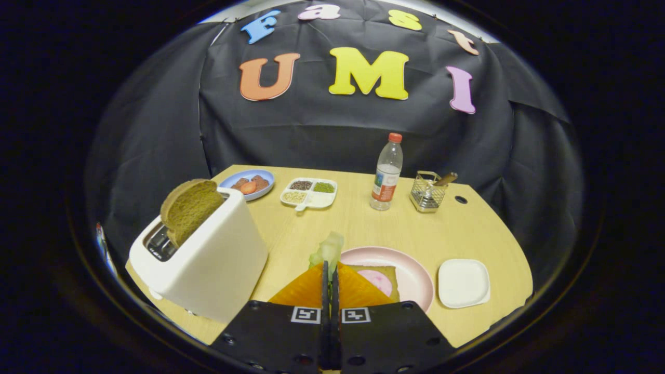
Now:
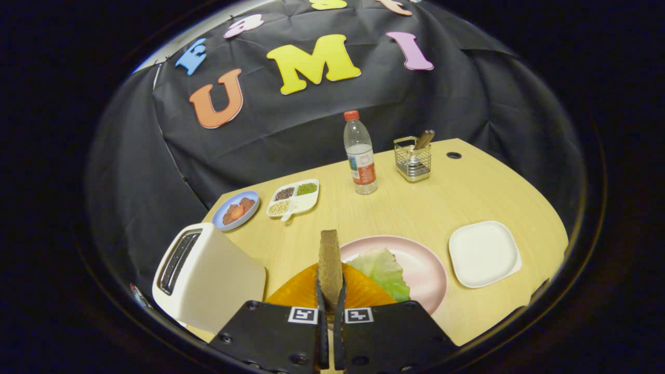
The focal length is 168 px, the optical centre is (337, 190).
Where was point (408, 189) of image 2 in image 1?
[415, 217]
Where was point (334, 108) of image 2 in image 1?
[370, 122]
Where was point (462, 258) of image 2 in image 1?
[446, 283]
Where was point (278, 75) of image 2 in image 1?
[332, 72]
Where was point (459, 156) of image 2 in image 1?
[465, 201]
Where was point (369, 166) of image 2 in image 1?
[391, 187]
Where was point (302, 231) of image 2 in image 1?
[312, 226]
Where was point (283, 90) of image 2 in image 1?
[332, 89]
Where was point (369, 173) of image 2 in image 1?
[388, 193]
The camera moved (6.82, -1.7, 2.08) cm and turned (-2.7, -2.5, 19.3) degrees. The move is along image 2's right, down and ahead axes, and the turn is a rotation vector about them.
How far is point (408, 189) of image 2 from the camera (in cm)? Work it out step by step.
In image 1: (415, 217)
Lens distortion: too large to triangulate
Depth by eye ≈ 41.0 cm
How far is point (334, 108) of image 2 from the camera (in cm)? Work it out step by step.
In image 1: (370, 122)
Lens distortion: too large to triangulate
Depth by eye ≈ 63.6 cm
